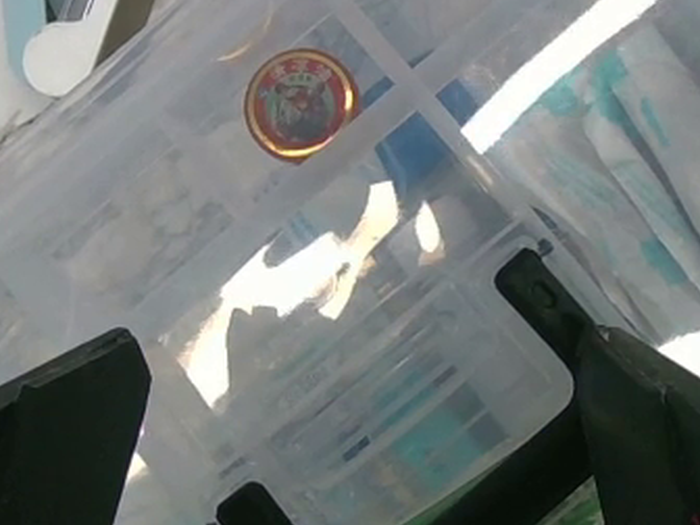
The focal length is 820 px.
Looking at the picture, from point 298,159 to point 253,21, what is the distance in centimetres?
3.0

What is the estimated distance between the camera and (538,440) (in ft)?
0.483

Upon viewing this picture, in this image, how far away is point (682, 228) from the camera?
152 mm

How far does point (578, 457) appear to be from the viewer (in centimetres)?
14.8

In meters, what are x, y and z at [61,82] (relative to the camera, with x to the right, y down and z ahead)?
(-0.096, -0.060, 0.277)

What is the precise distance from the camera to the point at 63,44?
278 mm

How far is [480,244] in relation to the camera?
160mm

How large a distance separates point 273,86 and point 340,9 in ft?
0.069

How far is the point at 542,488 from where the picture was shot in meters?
0.146

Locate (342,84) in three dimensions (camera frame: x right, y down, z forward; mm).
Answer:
(-1, -36, 167)

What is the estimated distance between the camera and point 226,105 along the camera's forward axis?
172 mm

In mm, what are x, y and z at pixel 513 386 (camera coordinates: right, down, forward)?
(31, 23, 154)

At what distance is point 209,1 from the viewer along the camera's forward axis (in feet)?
0.560

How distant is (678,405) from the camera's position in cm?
10.0
